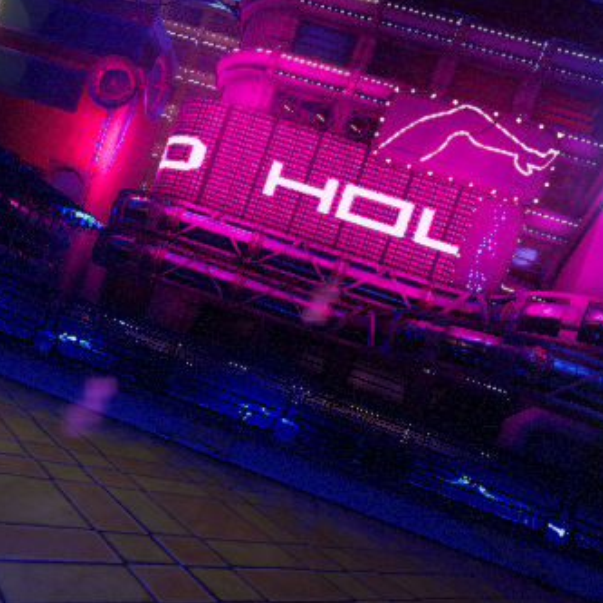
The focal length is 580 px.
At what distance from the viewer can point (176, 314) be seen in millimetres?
35895

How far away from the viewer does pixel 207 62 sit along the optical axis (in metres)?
68.4

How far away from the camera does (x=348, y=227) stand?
115ft

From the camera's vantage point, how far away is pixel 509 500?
2141 centimetres

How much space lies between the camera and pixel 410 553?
631 cm

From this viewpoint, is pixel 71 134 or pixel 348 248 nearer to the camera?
pixel 348 248

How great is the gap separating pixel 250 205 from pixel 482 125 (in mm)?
13883

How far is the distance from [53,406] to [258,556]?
3.77 meters

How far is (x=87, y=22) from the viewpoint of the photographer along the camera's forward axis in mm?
46253

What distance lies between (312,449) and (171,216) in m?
25.0

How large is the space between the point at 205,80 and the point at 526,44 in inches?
1558

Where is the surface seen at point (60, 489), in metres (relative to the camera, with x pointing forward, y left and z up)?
(4.14, 1.85, -1.45)

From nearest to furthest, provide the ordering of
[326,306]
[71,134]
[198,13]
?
[326,306] → [71,134] → [198,13]

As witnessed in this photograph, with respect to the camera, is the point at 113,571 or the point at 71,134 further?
the point at 71,134

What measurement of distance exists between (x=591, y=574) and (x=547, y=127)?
100 feet

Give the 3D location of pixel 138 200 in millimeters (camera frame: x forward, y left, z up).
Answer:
(34582, 10018, 6071)

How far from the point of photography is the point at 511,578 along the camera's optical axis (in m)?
6.95

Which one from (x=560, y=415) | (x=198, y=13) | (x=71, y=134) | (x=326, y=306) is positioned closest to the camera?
(x=560, y=415)

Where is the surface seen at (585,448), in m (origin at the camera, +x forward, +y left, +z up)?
(27.84, -12.62, -6.77)

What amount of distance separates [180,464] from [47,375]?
4.42 m

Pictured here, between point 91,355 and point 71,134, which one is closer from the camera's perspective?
point 91,355

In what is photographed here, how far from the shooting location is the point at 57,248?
140 feet

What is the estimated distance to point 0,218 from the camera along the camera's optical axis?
33980 mm
